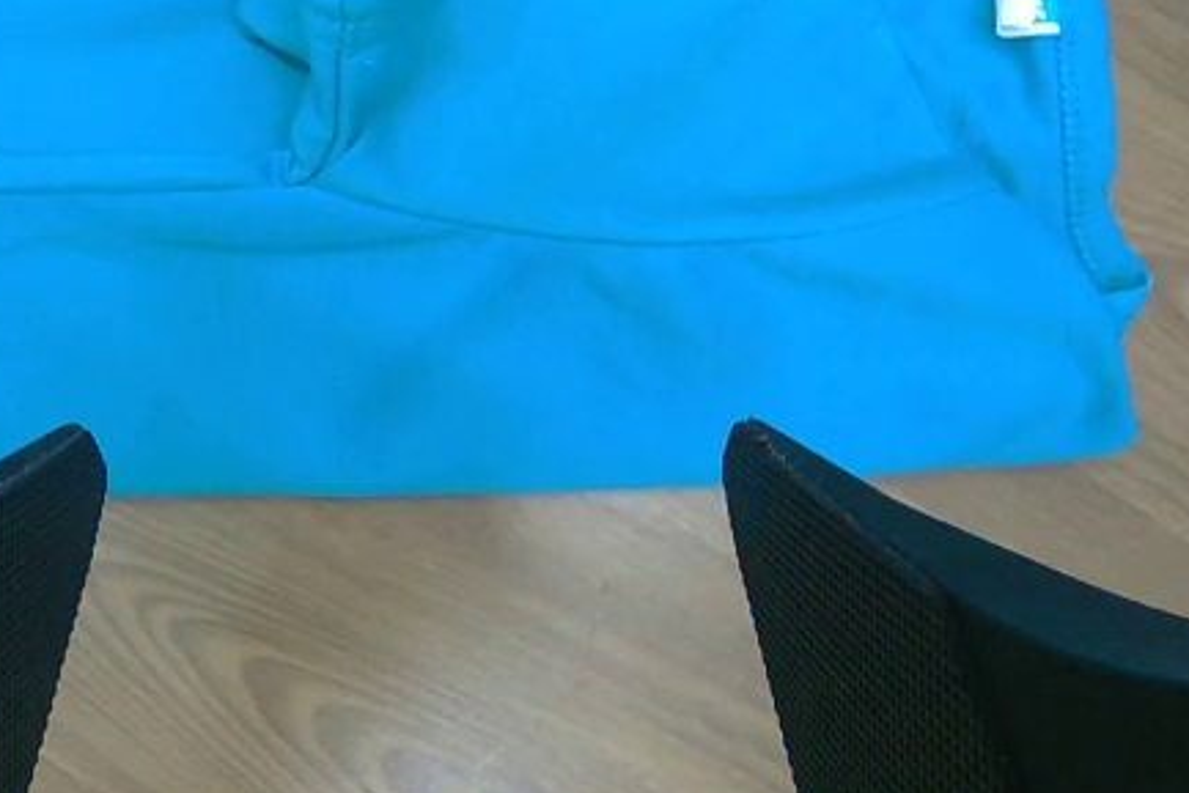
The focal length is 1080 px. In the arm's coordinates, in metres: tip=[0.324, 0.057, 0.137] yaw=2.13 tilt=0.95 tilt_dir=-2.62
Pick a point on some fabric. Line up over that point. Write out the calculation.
Fabric: pixel (421, 67)
Where the gripper would land: (399, 426)
Error right in the image ≈ 0.006 m
Error up in the image ≈ 0.088 m
Image right, in the arm's axes = (cos(yaw), sin(yaw)) = (cos(2.13), sin(2.13)) = (-0.531, 0.848)
Image up, in the arm's axes = (-sin(yaw), cos(yaw)) = (-0.848, -0.531)
Move = error right × image right + error up × image up = 0.006 × (-0.531, 0.848) + 0.088 × (-0.848, -0.531) = (-0.078, -0.042) m
New position = tip + move = (0.324, 0.057) + (-0.078, -0.042) = (0.246, 0.015) m
Distance to move = √((-0.078)² + (-0.042)²) = 0.089 m
Lined up already (within 0.02 m)? 0.089 ≥ 0.02, so no
